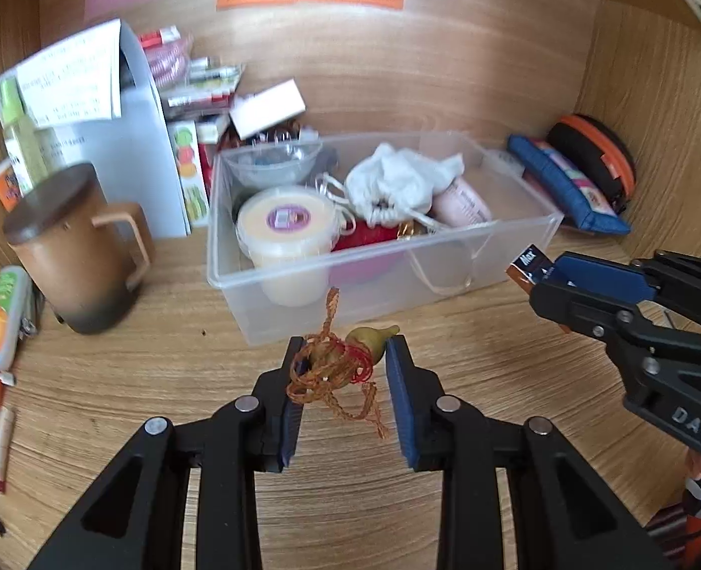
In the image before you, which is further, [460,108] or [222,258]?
[460,108]

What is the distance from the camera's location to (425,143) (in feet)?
0.962

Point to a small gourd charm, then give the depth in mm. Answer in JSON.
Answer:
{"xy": [372, 338], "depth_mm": 120}

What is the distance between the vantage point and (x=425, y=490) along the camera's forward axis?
0.145m

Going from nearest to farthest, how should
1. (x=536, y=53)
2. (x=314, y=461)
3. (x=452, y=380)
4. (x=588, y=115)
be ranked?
(x=314, y=461) < (x=452, y=380) < (x=536, y=53) < (x=588, y=115)

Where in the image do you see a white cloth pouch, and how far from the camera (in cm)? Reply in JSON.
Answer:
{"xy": [397, 182], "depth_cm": 22.0}

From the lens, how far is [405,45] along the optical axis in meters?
0.278

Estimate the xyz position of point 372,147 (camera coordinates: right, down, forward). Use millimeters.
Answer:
(21, -134, 279)

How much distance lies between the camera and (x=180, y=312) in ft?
0.703

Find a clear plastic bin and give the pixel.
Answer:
(515, 240)

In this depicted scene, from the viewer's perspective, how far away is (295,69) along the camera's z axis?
0.934 feet

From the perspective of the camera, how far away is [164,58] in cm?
17.8

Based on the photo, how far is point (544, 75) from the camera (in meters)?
0.304

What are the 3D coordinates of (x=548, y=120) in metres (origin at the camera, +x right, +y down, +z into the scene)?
(0.314, -0.254, 0.361)

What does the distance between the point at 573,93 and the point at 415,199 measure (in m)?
0.399

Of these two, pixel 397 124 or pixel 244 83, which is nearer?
pixel 244 83

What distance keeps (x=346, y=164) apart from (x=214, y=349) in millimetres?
208

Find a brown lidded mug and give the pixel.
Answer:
(81,250)

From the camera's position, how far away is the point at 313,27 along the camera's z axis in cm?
24.9

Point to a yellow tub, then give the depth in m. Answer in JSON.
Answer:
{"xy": [287, 222], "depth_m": 0.191}

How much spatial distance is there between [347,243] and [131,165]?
0.697ft

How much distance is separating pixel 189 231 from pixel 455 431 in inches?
11.51
